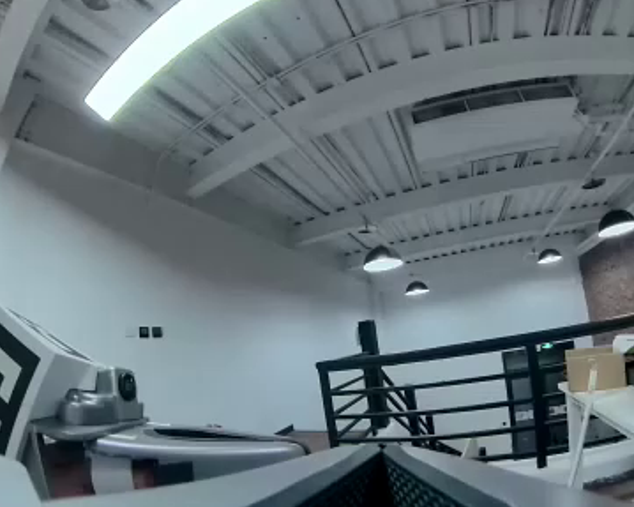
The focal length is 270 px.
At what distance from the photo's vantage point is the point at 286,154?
2.802 meters

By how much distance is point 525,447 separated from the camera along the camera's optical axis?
386.5 centimetres

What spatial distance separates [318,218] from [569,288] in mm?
5681

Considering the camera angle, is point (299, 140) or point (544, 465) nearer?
point (544, 465)

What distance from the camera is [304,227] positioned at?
4.191 m

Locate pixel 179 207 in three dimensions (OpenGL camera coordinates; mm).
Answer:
(-1364, 481, -2664)

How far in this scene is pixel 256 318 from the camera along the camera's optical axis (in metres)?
3.200

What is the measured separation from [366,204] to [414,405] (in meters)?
3.206

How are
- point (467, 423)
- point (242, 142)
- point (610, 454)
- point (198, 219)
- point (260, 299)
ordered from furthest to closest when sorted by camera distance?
point (467, 423) → point (260, 299) → point (198, 219) → point (242, 142) → point (610, 454)

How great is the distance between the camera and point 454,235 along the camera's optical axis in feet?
15.477

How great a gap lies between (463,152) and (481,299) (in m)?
4.298

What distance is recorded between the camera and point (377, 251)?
3.152 m

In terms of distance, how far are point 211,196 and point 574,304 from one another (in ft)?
23.492

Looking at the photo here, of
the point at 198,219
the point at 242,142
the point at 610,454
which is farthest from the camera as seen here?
the point at 198,219

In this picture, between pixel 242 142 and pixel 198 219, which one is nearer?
pixel 242 142

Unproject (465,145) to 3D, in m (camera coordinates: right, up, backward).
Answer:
(1.252, 1.020, -2.115)

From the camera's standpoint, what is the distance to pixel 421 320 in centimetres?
583.9

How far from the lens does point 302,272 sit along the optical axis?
4.281 meters

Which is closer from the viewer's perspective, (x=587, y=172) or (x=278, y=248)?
(x=587, y=172)

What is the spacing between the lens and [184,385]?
2180mm

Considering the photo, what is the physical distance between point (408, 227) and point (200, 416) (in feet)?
13.569

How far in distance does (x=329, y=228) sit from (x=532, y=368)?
125.91 inches

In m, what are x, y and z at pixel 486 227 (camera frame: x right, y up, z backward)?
(3.152, 0.633, -4.435)
